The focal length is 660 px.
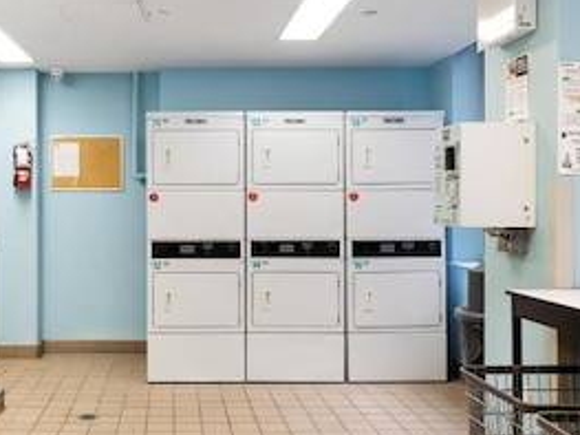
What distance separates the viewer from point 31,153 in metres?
5.63

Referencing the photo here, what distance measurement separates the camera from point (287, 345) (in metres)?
5.43

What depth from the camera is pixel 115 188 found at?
6024 millimetres

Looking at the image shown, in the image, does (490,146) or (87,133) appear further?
(87,133)

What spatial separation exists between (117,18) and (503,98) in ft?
8.00

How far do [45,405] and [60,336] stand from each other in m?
1.64

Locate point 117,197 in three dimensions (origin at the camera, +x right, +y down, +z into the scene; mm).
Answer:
(-1634, -187, 6040)

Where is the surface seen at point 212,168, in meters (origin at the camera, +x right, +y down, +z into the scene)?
(-0.65, -0.39, 5.35)

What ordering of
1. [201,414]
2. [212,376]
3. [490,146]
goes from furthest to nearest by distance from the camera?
[212,376] > [201,414] > [490,146]

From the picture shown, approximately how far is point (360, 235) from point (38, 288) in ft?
9.53

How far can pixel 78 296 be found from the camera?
5985 mm

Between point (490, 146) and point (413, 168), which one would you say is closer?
point (490, 146)

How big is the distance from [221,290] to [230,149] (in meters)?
1.15

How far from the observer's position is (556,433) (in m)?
2.05

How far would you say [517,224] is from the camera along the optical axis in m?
3.39

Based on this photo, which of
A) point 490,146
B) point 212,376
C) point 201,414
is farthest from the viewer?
point 212,376

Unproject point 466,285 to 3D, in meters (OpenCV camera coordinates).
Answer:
(1.33, 0.54, 5.55)

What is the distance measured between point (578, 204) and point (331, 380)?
280cm

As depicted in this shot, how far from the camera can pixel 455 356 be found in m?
5.86

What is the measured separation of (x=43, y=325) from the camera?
5898 millimetres

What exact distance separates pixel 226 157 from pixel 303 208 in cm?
75

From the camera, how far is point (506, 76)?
3641 mm
